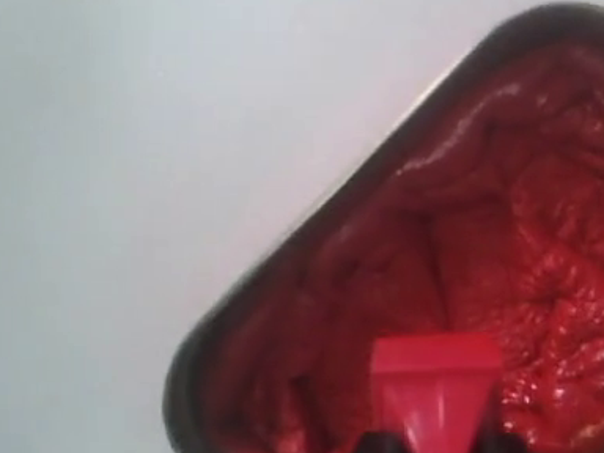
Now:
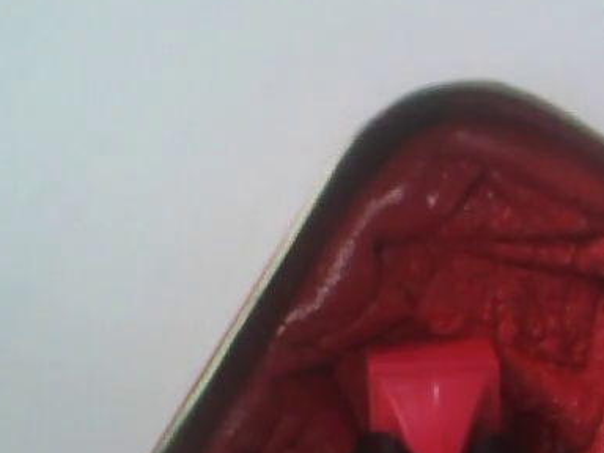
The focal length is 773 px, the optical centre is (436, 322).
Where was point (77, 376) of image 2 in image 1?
[295, 171]
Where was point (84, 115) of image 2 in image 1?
out of view
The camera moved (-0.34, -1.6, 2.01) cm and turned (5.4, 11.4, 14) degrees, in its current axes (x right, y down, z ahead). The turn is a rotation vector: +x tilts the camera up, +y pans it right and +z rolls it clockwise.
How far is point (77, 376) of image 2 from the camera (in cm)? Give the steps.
In image 1: (295, 171)
Lens distortion: small
Without the rotation = (295, 171) rotated by (-5.4, -11.4, -14) degrees = (106, 298)
Parallax in y = 298 − 376 = -78 px
Pixels from centre = 298 − 322 = -24 px
Depth = (focal length × move down − pixels from centre × move ahead) ÷ parallax = (773 × (-1.6) − (-24) × 2.01) ÷ (-78) = (-1236.8 − (-48.24)) ÷ (-78) = -1188.56 ÷ (-78) = 15.2 cm
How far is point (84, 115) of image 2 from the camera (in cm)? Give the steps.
In image 1: out of view, so can't triangulate
Estimated depth ≈ 15.1 cm
